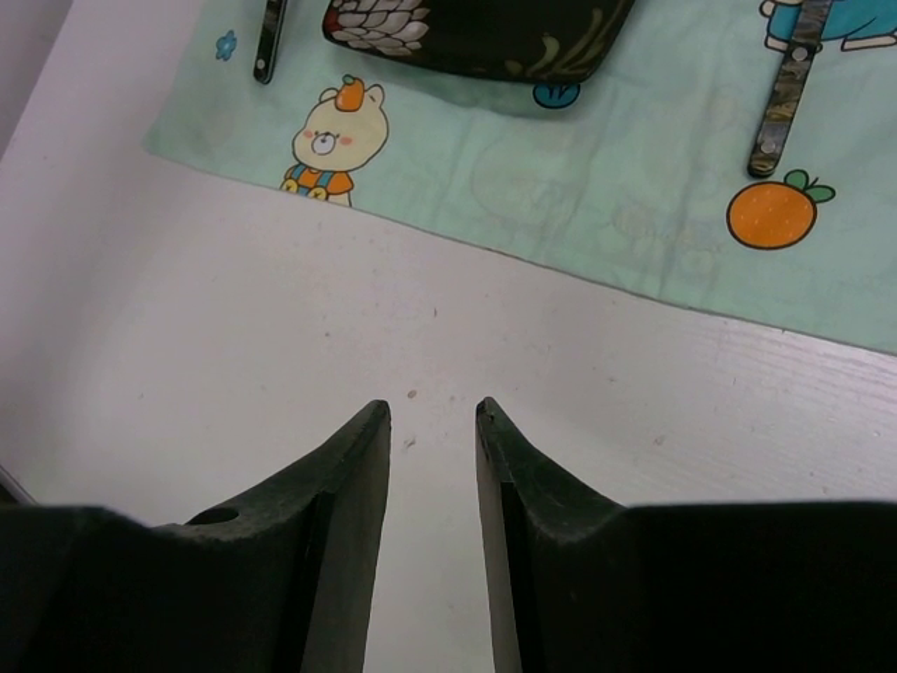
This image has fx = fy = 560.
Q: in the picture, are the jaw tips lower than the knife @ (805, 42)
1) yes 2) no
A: 1) yes
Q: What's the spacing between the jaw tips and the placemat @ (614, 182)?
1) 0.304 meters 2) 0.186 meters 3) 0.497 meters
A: 2) 0.186 meters
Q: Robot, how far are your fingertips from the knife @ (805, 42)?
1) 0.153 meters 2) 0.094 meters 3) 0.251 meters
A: 3) 0.251 meters
